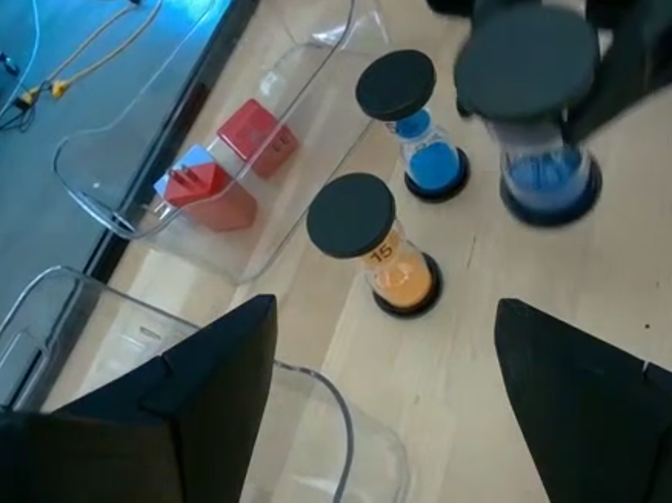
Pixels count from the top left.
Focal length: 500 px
If motion from the red block @ (246,131)'s position to the black cap @ (352,208)'s position continued one more equal step, would it end up to the right or left of the black cap @ (352,208)? Right
From the wrist camera's view, on which side of the gripper, left or right, could another object sit without sharing the red block @ (246,131)'s side? Right
If the camera fired its flash, would the black cap @ (352,208) catch more of that light than the red block @ (246,131)? Yes
